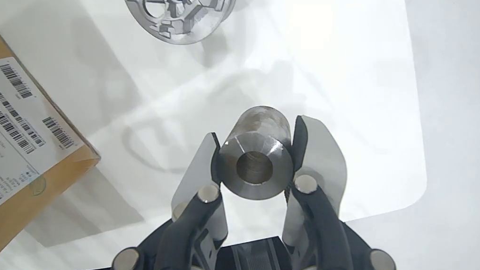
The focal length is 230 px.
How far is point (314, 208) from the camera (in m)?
0.074
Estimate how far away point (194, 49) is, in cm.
18.0
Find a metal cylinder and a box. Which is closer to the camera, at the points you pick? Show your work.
Metal cylinder: pixel (257, 167), depth: about 10.7 cm
Box: pixel (25, 151), depth: about 18.3 cm
Comparison: 10.7 < 18.3
Closer to the camera: metal cylinder
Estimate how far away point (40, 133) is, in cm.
19.9
